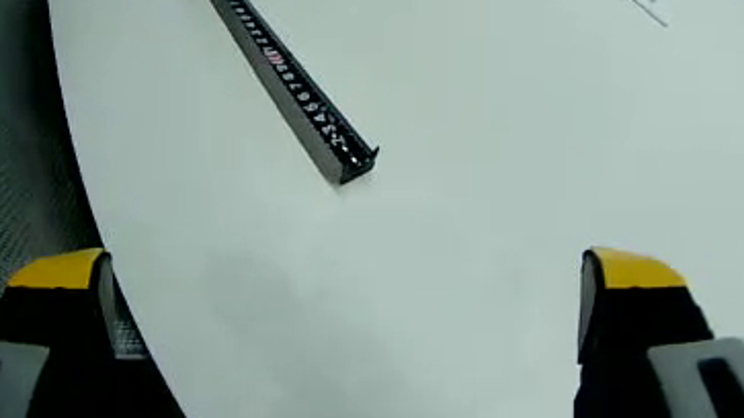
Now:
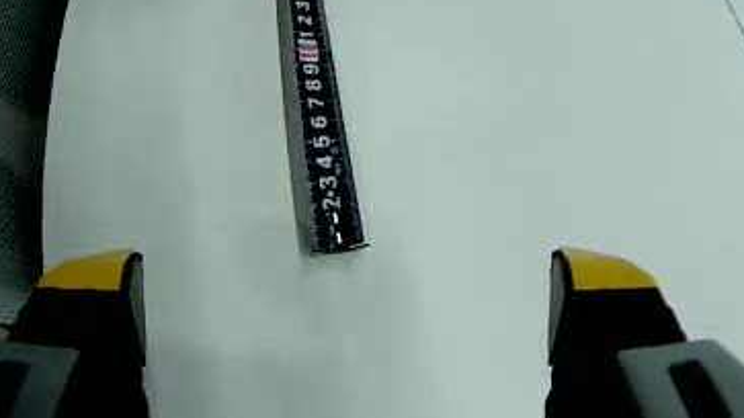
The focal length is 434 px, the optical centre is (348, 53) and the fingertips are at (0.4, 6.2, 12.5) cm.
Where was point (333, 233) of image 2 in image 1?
[350, 160]
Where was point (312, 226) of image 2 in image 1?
[333, 163]
